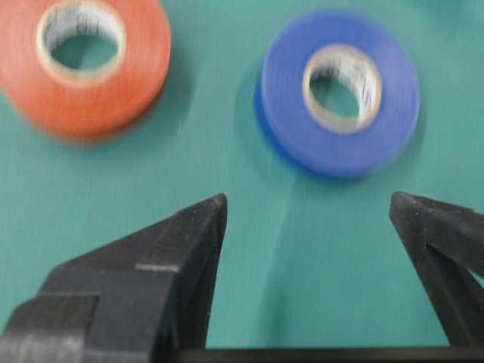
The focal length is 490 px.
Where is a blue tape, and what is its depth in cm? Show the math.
Position in the image: (323, 151)
Opposite edges: (266, 56), (410, 135)
Size in the image = sqrt((410 - 266)**2 + (135 - 56)**2) = 164 px
Physical size ~ 7.4 cm
Distance = focal length * physical size / size in the image = 490 * 7.4 / 164 = 22.1 cm
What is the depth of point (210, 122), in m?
0.228
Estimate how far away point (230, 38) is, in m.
0.239
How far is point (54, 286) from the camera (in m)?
0.080
